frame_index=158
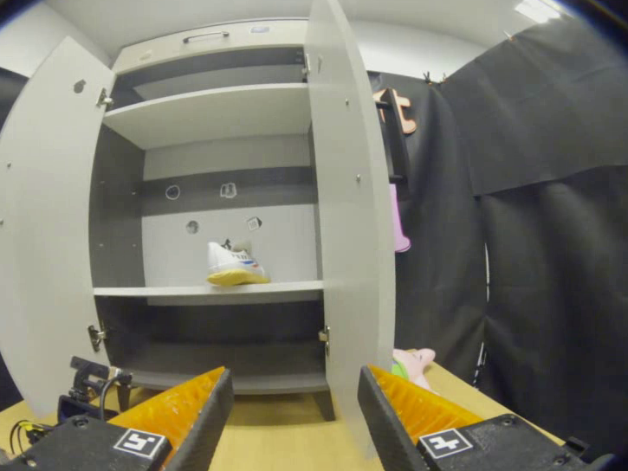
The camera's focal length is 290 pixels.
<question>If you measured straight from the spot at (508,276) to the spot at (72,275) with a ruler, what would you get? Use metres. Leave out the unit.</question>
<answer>1.334</answer>
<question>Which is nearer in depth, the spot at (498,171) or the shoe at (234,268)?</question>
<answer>shoe at (234,268)</answer>
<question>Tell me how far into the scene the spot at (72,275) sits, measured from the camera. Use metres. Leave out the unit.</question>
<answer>0.363</answer>
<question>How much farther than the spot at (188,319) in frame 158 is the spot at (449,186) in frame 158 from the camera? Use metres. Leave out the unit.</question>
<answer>0.377</answer>
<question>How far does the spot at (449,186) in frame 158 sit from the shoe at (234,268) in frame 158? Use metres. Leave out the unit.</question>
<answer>0.996</answer>
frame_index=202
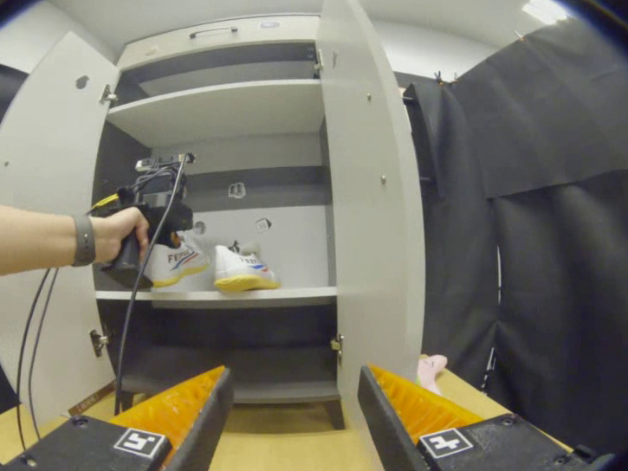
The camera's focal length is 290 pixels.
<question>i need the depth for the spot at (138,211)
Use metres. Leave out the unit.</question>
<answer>0.310</answer>
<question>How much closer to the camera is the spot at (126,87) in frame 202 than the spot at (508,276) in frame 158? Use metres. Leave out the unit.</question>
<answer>0.395</answer>
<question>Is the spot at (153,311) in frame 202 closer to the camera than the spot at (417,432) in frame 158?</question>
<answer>No</answer>
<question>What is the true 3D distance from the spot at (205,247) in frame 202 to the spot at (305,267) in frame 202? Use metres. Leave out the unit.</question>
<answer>0.277</answer>
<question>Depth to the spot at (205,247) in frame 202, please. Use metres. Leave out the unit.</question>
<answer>0.707</answer>
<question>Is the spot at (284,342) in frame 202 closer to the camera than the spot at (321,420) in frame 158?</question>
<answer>No</answer>
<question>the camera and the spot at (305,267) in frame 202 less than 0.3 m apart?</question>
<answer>No</answer>
